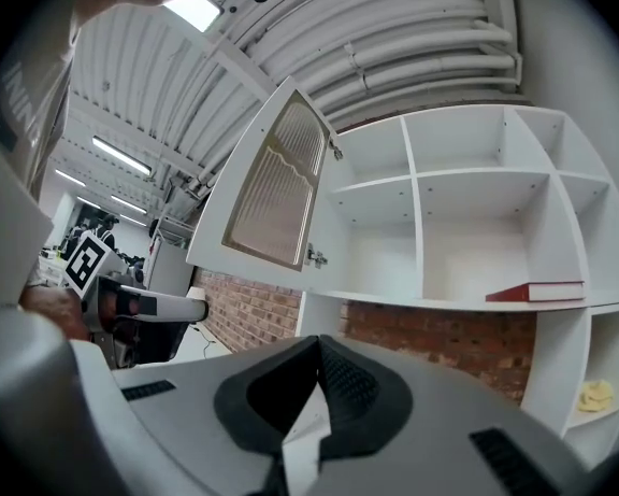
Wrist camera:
Question: What's the camera's distance to the point at (203,207)? Roughly is fine. Don't use digits.
Answer: two hundred eighty-two centimetres

Question: What's the camera's distance to the shelves at (459,178)? Roughly is fine. Don't use digits.
Answer: thirty centimetres

Question: What's the camera's distance to the cabinet door at (276,192)? Roughly is fine. Don't use digits.
Answer: thirty-seven centimetres

Question: What's the camera's distance to the point at (349,124)? Roughly is fine. Don't use digits.
Answer: one hundred eleven centimetres

Question: What's the camera's distance to the point at (357,124)? Roughly is fine. Don't use digits.
Answer: one hundred six centimetres

Question: What's the camera's distance to the point at (440,217)? Roughly is fine. Don't use digits.
Answer: forty-seven centimetres

Question: Find the distance between the point at (391,348) and the camera. Roughly is fine. Don't use digits.
Answer: forty-nine centimetres

Question: Judging by depth only, is the point at (411,313) nearer to the viewer than the point at (343,140)?
Answer: yes

